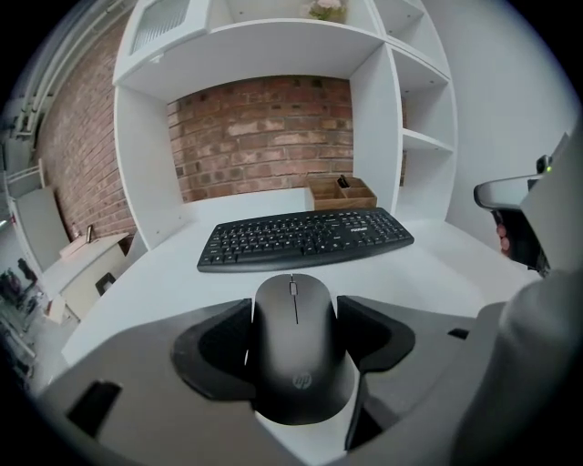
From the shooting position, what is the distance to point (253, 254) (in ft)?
0.775

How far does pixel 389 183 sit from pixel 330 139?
1.085 feet

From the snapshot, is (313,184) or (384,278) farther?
(313,184)

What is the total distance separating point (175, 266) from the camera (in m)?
0.247

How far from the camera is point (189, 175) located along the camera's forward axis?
1.645ft

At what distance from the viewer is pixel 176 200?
436mm

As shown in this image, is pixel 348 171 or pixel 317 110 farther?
pixel 348 171

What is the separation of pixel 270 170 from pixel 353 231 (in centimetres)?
42.5

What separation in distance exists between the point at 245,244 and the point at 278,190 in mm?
311

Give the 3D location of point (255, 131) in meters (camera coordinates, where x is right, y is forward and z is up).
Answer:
(-0.143, 0.458, 0.392)

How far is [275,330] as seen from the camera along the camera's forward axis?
0.245 ft

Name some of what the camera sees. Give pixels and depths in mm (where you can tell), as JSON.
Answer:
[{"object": "black computer mouse", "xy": [299, 365]}, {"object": "keyboard", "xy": [304, 238], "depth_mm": 260}]

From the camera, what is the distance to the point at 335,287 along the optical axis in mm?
191

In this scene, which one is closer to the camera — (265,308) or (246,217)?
(265,308)

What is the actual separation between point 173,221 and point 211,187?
0.707ft

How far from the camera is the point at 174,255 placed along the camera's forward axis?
28.5 centimetres

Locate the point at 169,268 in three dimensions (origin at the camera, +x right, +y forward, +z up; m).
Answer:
(-0.272, 0.242, -0.082)

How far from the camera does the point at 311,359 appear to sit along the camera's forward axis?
60 mm
